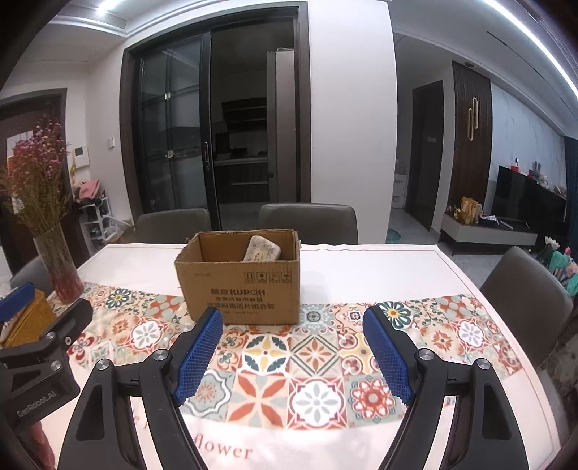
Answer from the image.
Q: Depth to the brown cardboard box at pixel (240, 282), please.
[a] 38.2 cm [b] 27.0 cm [c] 13.5 cm [d] 19.1 cm
A: a
Q: Depth to the pale printed soft pack at pixel (262, 248), please.
[a] 48.7 cm [b] 158.3 cm [c] 285.3 cm [d] 87.8 cm
A: a
Q: Depth to the spot at pixel (375, 161), please.
[a] 244.6 cm [b] 135.3 cm
A: b
Q: Depth to the spot at pixel (361, 152), please.
[a] 35.1 cm [b] 68.3 cm [c] 133.0 cm [d] 18.0 cm
A: c
Q: Depth to the spot at pixel (404, 361), please.
[a] 6.9 cm [b] 3.5 cm [c] 13.6 cm
A: a
Q: Depth to the spot at pixel (291, 418), please.
[a] 16.9 cm [b] 26.1 cm
A: b
Q: What's the distance to the spot at pixel (451, 173) from the camera position?
[a] 67.4 cm [b] 116.0 cm [c] 343.8 cm [d] 199.7 cm
A: d
